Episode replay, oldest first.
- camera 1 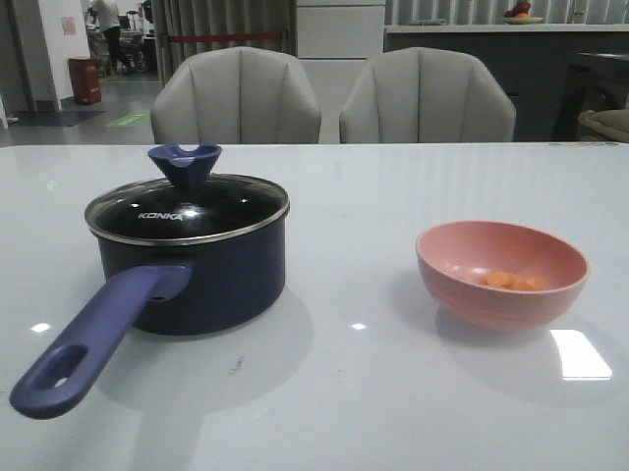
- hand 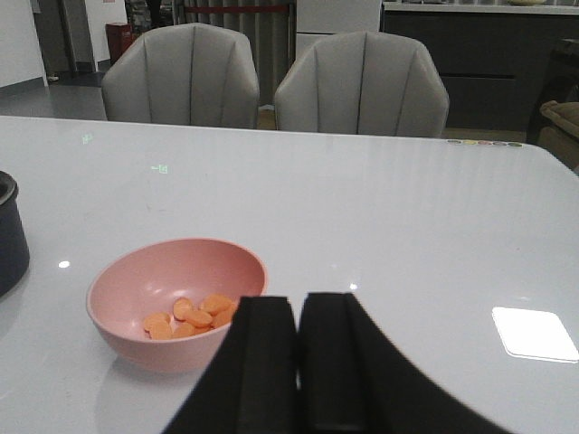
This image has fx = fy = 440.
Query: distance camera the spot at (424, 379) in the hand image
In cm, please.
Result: 8
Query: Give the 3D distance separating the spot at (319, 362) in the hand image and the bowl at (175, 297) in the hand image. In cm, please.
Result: 34
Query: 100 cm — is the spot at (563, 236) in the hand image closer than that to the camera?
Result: Yes.
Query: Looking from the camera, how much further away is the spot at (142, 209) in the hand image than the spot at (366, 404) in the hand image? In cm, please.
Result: 52
